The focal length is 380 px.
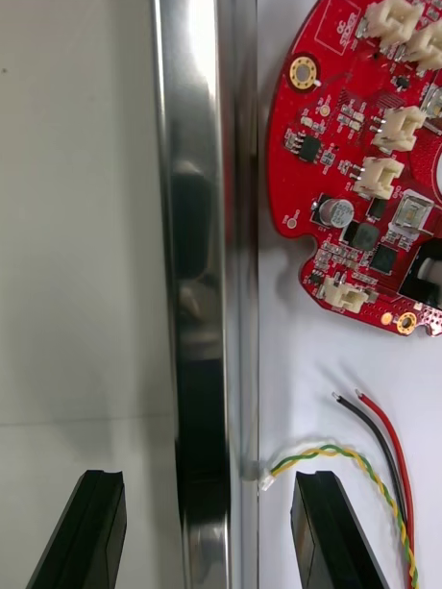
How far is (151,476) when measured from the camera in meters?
0.12

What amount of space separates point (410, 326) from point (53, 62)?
113 mm

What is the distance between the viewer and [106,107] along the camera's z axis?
9.1 centimetres

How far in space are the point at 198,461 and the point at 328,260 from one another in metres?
0.06

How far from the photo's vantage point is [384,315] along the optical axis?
10.3 centimetres

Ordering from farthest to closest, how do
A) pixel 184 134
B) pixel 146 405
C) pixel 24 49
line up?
pixel 146 405 > pixel 24 49 > pixel 184 134

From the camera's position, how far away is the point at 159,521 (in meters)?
0.12

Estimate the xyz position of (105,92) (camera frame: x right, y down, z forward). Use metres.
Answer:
(-0.028, -0.049, 0.091)

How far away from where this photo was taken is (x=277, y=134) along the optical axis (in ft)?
0.27

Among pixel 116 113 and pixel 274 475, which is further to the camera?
pixel 274 475

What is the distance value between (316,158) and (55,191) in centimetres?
6.4

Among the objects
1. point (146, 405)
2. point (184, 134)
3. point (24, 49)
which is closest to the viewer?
point (184, 134)

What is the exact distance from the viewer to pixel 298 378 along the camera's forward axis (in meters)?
0.11

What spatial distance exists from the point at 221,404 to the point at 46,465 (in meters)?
0.07

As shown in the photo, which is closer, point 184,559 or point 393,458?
point 184,559

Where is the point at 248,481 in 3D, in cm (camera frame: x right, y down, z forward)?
(0.8, 5.8, 11.5)

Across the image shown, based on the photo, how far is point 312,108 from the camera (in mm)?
82

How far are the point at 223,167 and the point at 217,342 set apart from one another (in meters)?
0.03

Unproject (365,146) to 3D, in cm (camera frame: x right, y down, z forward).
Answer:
(3.3, -3.4, 8.7)

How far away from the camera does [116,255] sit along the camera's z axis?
0.10 meters

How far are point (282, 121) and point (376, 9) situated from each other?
27 millimetres

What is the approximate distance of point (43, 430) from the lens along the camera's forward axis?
4.32 inches
